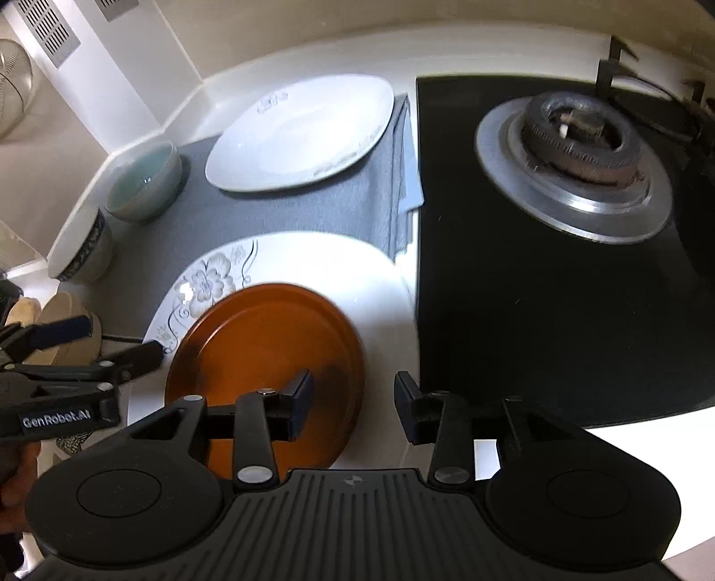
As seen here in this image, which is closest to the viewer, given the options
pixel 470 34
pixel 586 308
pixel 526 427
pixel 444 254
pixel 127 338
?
pixel 526 427

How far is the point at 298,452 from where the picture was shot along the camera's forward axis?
15.6 centimetres

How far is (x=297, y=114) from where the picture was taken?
1.207 ft

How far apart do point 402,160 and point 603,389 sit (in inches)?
9.26

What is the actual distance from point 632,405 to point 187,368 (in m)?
0.284

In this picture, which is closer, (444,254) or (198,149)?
(444,254)

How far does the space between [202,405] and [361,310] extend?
12.6 centimetres

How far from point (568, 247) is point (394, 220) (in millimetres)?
128

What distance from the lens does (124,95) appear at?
33.5 cm

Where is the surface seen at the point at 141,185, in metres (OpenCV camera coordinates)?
(-0.299, -0.162, 0.384)

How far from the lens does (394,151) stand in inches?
11.01

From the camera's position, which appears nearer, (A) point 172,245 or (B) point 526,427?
(B) point 526,427

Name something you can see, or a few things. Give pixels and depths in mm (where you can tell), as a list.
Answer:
- grey mat [201, 215]: 323 mm
- flowered white plate [313, 259]: 230 mm
- orange plate [268, 349]: 194 mm
- cream bowl [83, 351]: 265 mm
- wire strainer [14, 90]
- burner [577, 139]: 199 mm

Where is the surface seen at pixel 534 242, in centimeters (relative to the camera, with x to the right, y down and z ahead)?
(12.3, -3.9, 20.3)

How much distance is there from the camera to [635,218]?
183 mm

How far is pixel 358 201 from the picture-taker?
262 mm

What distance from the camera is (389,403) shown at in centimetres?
15.7

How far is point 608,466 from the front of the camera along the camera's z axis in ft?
0.161
